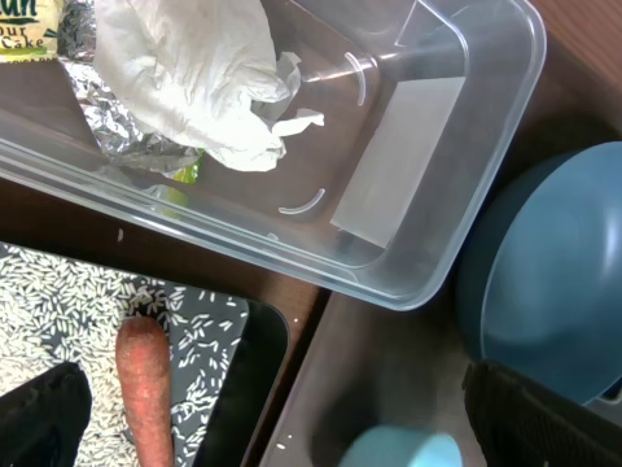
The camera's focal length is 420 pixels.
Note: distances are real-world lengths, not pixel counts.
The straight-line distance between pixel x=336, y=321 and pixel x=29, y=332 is 18 cm.
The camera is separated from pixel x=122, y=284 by 22 cm.
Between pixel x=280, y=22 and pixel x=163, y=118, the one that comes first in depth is pixel x=163, y=118.
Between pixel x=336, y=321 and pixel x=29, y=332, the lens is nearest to pixel x=29, y=332.
